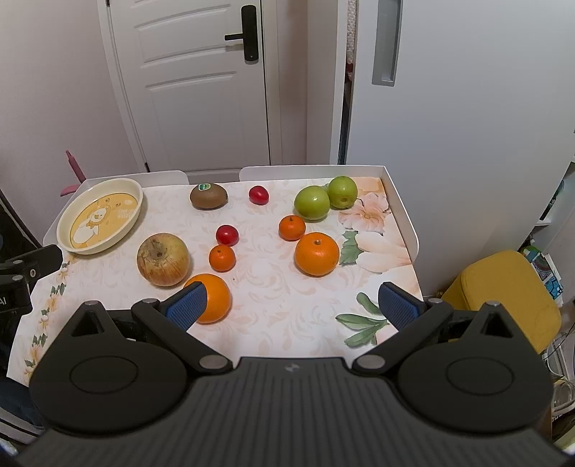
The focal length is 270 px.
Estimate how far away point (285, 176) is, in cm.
47.8
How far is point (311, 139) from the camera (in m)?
1.019
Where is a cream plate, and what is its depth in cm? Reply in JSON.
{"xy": [104, 213], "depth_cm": 43.0}
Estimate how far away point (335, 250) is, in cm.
33.2
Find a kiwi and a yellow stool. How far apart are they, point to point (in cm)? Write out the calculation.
Kiwi: at (206, 195), depth ~ 42.2 cm
Yellow stool: at (504, 276), depth ~ 67.6 cm
Offset in the image plane ~ 88.2 cm
Depth offset = 67.6 - 42.2 = 25.4 cm
Straight-line distance = sqrt(offset in the image plane**2 + depth offset**2) = sqrt(88.2**2 + 25.4**2) = 91.8 cm
